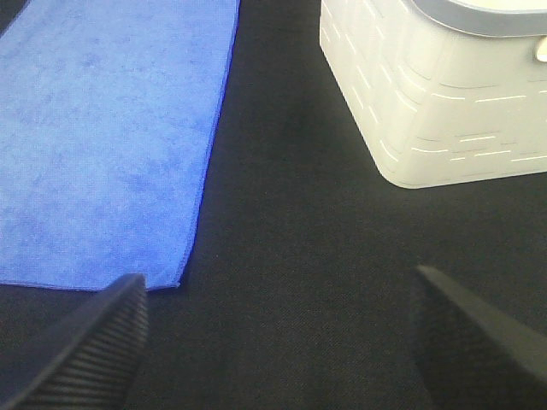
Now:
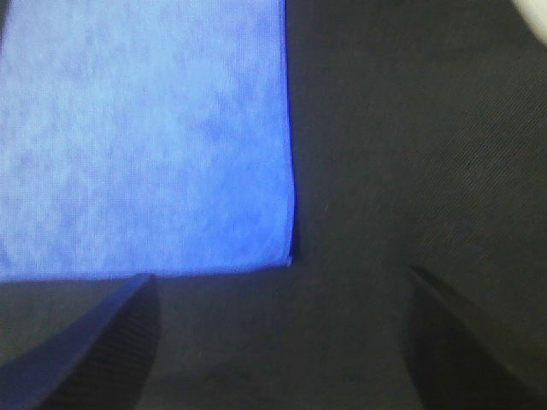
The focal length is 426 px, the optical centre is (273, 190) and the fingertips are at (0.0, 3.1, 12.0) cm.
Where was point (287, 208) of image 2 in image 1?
[184, 250]
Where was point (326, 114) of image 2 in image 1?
[232, 192]
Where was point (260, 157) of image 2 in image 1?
[172, 211]
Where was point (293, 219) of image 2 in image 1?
[188, 258]
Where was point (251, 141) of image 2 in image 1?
[169, 198]
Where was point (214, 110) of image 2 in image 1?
[143, 170]
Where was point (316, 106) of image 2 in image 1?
[226, 185]
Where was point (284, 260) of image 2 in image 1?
[173, 285]
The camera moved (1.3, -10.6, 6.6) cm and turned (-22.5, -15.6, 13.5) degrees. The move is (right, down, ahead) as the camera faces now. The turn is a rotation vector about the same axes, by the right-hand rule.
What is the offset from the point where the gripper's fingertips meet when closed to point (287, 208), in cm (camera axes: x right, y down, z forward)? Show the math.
In image 1: (184, 250)
Lens distortion: small
With the camera's turn undone = (184, 250) rotated by (22.5, 15.6, -13.5) degrees = (298, 86)
Parallax in y = 86 - 208 = -122 px
Pixels from centre = 86 - 190 = -104 px
Depth = (focal length · move down - pixels from centre · move ahead) / parallax = (426 · (-10.6) - (-104) · 6.6) / (-122) = (-4515.6 - (-686.4)) / (-122) = -3829.2 / (-122) = 31.4 cm
Right of the camera = (x - centre x) · depth / focal length = (287 - 273) · 31.4 / 426 = 1.0 cm
Down from the camera = (y - centre y) · depth / focal length = (208 - 190) · 31.4 / 426 = 1.3 cm
From the fingertips = (right, down, depth) - fingertips = (1.0, 1.3, 31.4) - (0.0, 3.1, 12.0) = (1.0, -1.8, 19.4) cm
Is that point where the fingertips would close? no
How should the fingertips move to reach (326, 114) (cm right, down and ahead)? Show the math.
In image 1: (232, 192)
Lens distortion: small
With the camera's turn undone = (232, 192) rotated by (22.5, 15.6, -13.5) degrees = (331, 12)
Parallax in y = 12 - 114 = -102 px
Pixels from centre = 12 - 190 = -178 px
Depth = (focal length · move down - pixels from centre · move ahead) / parallax = (426 · (-10.6) - (-178) · 6.6) / (-102) = (-4515.6 - (-1174.8)) / (-102) = -3340.8 / (-102) = 32.8 cm
Right of the camera = (x - centre x) · depth / focal length = (326 - 273) · 32.8 / 426 = 4.1 cm
Down from the camera = (y - centre y) · depth / focal length = (114 - 190) · 32.8 / 426 = -5.9 cm
From the fingertips = (right, down, depth) - fingertips = (4.1, -5.9, 32.8) - (0.0, 3.1, 12.0) = (4.1, -9.0, 20.8) cm
Is that point where the fingertips would close? no
